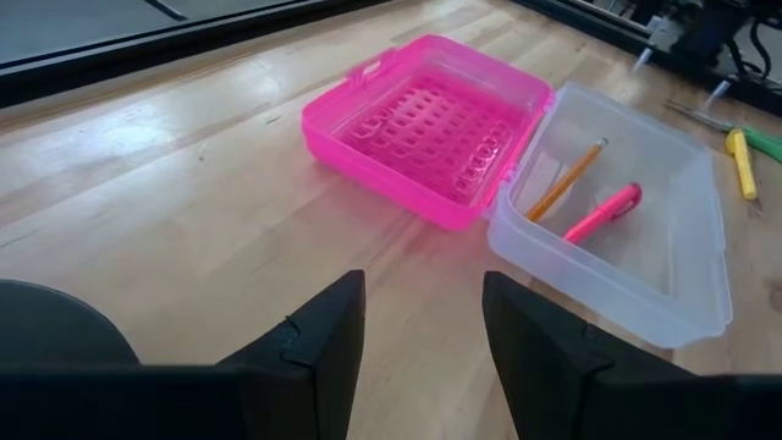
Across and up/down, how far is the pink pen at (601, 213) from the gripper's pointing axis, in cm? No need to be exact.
13 cm to the right, 3 cm down.
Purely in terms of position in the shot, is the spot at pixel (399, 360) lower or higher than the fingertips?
Lower.
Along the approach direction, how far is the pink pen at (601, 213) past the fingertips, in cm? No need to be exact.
Roughly 16 cm.
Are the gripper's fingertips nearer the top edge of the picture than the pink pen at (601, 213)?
No.
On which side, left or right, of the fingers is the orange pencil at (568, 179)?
Right.
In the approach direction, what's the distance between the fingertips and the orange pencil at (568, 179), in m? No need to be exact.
Roughly 0.19 m.
